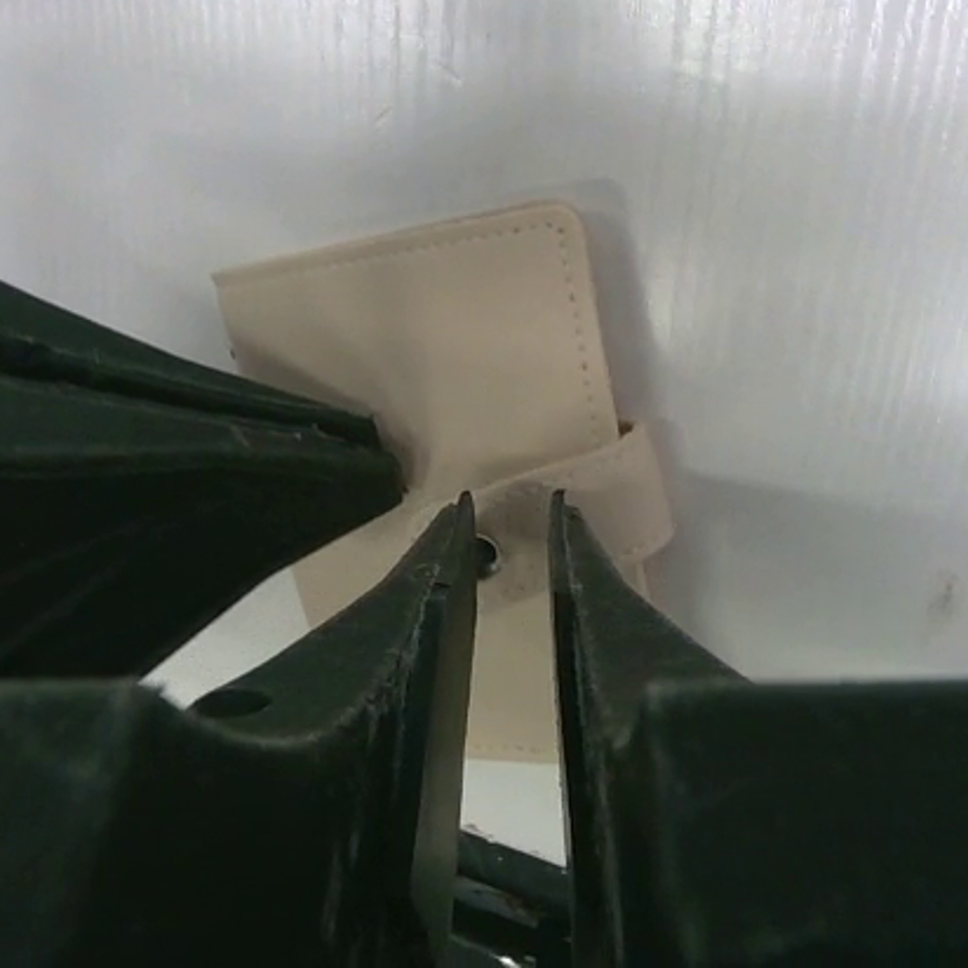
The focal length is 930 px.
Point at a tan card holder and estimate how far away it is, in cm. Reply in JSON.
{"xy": [456, 332], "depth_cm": 16.5}
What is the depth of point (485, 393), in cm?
16.8
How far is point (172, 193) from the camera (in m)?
0.194
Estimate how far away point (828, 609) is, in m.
0.164
